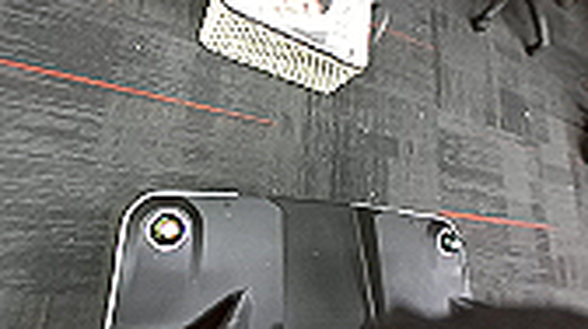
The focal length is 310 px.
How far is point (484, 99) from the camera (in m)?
1.278
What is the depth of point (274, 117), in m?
0.845
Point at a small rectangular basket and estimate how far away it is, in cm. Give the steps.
Location: (236, 36)
Endpoints: (203, 19), (339, 84)
Apparent size = √((339 - 203)² + (84 - 19)²) = 151 px
Real size ≈ 37.5 cm
Depth = focal length × real size / apparent size = 310 × 37.5 / 151 = 77.0 cm
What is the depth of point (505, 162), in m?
1.265
